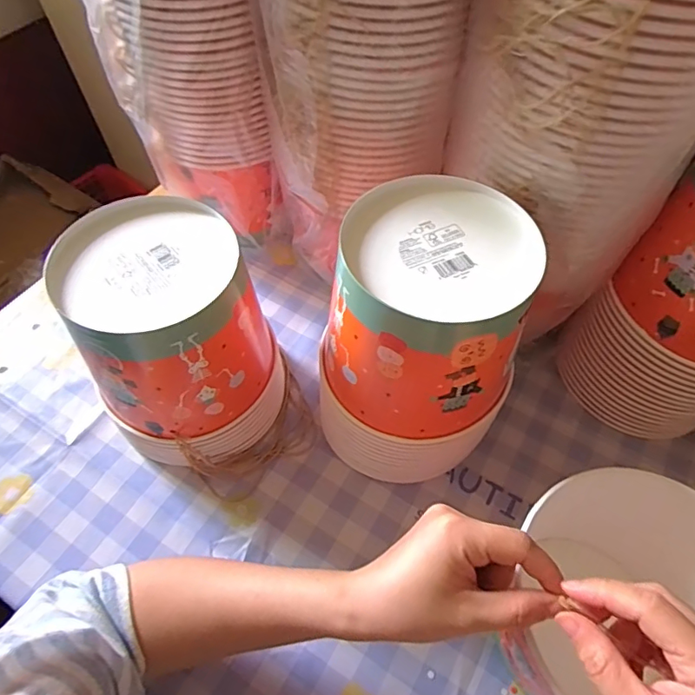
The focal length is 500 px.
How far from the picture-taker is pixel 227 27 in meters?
0.391

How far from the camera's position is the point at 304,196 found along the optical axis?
46.8 centimetres

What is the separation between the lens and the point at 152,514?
0.446m

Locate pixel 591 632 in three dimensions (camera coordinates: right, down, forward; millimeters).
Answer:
(119, 139, 242)

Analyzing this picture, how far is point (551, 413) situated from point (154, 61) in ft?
1.603

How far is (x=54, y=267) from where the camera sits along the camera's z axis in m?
0.348

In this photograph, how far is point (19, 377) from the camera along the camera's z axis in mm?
519

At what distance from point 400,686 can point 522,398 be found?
0.285 meters

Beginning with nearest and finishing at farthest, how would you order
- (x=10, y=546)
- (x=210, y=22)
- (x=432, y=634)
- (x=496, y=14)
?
(x=432, y=634)
(x=496, y=14)
(x=210, y=22)
(x=10, y=546)

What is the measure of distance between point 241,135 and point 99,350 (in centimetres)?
25.5

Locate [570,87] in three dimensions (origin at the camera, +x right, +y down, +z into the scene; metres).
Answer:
(0.127, -0.148, 0.282)

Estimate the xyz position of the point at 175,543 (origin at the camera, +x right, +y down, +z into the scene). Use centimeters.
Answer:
(-14.9, 17.0, 43.3)

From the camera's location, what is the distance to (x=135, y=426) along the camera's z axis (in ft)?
1.360

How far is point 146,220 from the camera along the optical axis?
38.4cm

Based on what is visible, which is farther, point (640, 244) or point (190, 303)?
point (640, 244)

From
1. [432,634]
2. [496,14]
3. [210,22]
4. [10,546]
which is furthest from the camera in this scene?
[10,546]

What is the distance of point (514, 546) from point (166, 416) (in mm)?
269

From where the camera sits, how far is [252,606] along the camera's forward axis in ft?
0.989

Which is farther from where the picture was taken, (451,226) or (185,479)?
(185,479)

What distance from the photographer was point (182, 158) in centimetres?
49.5

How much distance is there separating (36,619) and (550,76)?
0.443 meters

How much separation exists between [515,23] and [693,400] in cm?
35.9

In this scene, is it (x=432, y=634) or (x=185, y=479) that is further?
(x=185, y=479)
